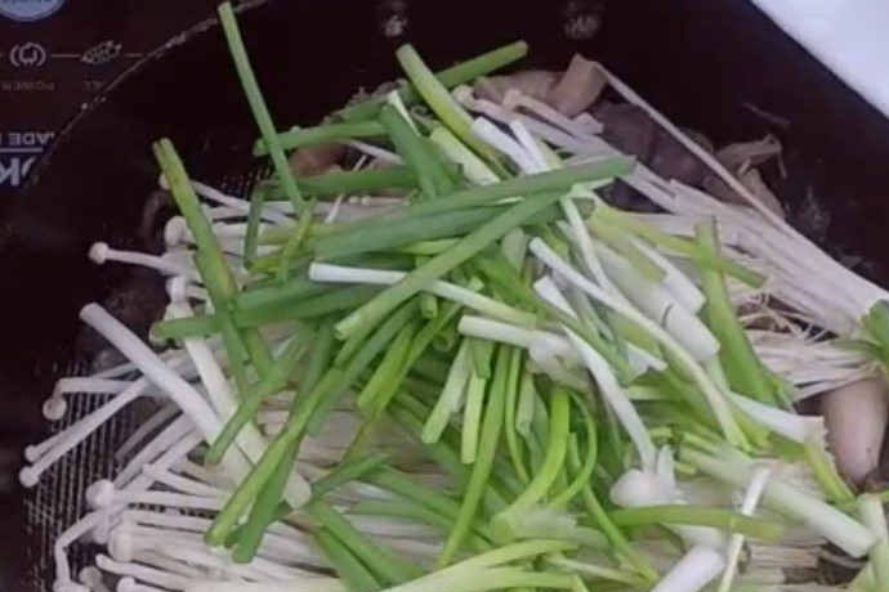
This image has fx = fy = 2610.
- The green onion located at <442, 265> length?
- Approx. 5.6 cm.
